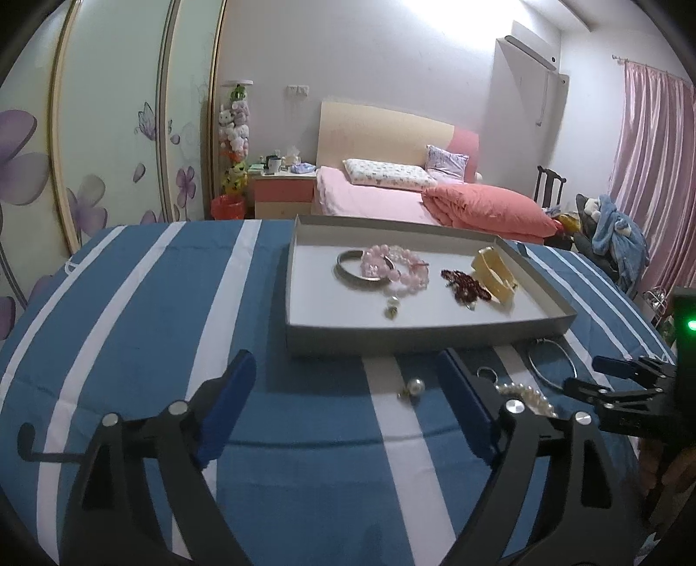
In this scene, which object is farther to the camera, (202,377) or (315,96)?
(315,96)

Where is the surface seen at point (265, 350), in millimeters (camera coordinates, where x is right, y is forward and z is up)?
(-64, 197, -52)

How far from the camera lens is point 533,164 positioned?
7.511 feet

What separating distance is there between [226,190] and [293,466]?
2.108 m

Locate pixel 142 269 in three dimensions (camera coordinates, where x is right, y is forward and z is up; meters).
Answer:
(-0.250, 0.257, 0.018)

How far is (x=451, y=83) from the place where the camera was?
1.751 metres

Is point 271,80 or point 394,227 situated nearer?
point 394,227

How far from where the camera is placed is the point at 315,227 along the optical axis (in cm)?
34.7

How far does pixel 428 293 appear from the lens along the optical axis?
286mm

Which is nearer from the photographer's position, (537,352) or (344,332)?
(344,332)

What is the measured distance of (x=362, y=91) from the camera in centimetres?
174.4

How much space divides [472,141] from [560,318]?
2.450 metres

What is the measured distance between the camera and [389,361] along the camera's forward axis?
203mm

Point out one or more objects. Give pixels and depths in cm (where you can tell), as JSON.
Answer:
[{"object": "pink bead bracelet", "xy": [398, 268]}, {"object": "silver bangle", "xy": [347, 274]}, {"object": "nightstand", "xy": [283, 192], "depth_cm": 181.4}, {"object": "cream cuff", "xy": [494, 272]}, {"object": "dark red bead string", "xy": [463, 285]}, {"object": "large silver hoop", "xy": [551, 364]}]

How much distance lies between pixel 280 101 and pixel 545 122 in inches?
111.73

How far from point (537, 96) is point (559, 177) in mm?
990

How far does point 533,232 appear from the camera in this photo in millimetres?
1195

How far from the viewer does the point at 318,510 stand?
10.6cm
